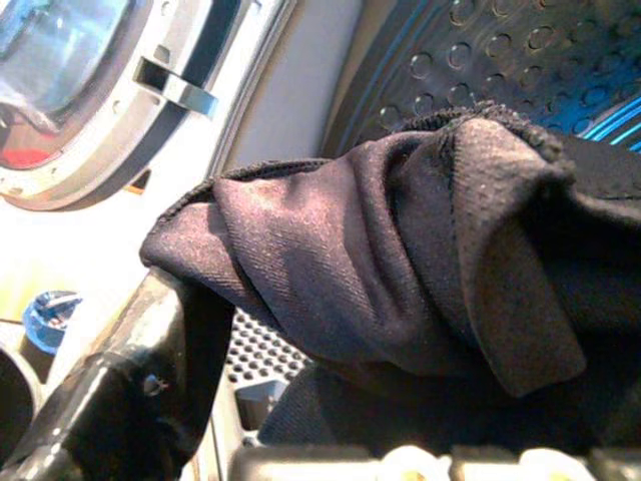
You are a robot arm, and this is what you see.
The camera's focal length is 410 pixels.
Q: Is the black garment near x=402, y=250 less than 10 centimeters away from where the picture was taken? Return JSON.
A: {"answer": true}
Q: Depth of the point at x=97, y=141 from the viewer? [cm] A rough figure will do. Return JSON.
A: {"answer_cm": 28}
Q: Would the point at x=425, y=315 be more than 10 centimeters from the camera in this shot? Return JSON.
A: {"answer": false}
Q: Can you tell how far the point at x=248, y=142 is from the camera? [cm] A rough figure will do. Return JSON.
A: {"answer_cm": 27}
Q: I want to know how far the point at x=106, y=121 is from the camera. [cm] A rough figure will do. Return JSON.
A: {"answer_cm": 28}
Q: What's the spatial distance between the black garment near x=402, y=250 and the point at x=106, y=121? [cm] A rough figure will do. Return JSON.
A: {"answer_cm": 28}
